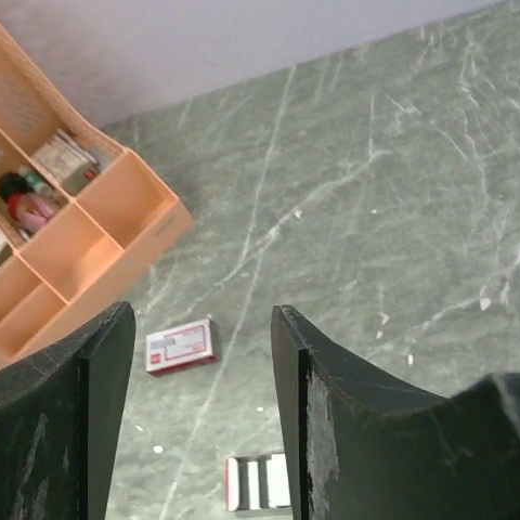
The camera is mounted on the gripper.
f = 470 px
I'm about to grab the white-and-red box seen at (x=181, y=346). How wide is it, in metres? 0.040
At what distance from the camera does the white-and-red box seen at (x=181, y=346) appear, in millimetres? 447
